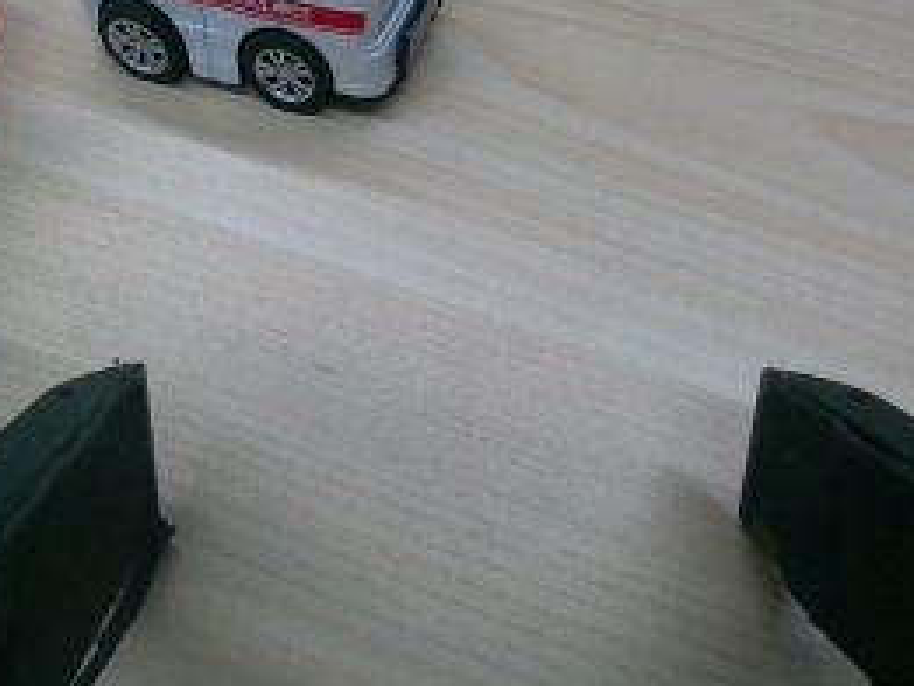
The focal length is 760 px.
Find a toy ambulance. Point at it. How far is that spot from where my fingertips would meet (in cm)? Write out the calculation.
Where the fingertips would meet: at (443, 400), depth ≈ 11.2 cm
Toy ambulance: at (285, 15), depth ≈ 12.5 cm
Ahead = object depth - fingertip depth = 12.5 - 11.2 = 1.3 cm
Right of the fingertips ≈ -2.5 cm
Down from the fingertips ≈ -6.3 cm
Distance = √(ahead² + right² + down²) = √(1.3² + (-2.5)² + (-6.3)²) = 6.9 cm
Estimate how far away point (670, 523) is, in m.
0.103
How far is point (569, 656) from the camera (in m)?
0.094
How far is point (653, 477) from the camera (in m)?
0.106
